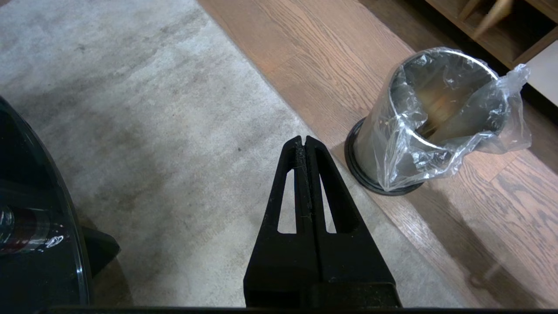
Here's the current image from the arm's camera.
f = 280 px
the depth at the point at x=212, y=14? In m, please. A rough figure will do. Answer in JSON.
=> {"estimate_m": 0.94}
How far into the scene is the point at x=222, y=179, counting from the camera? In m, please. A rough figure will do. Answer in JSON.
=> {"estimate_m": 0.75}
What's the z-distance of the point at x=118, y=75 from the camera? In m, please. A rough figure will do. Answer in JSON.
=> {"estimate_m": 0.86}
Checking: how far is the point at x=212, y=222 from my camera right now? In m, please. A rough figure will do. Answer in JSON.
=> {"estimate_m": 0.71}
